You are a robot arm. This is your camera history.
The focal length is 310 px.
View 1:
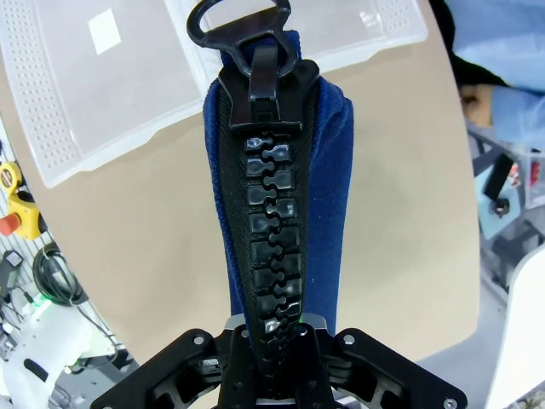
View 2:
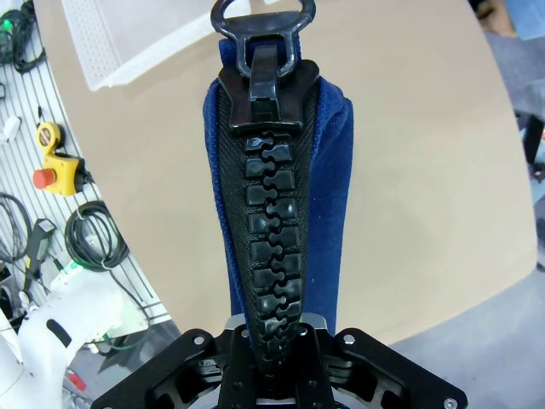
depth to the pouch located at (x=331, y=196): 135 mm
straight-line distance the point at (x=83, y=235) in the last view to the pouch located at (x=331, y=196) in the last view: 613 mm
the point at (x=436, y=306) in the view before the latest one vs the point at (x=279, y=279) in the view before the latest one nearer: the point at (x=279, y=279) in the view before the latest one
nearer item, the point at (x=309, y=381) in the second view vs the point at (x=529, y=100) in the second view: the point at (x=309, y=381) in the second view
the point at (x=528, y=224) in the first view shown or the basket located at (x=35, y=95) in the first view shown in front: the basket located at (x=35, y=95) in the first view shown
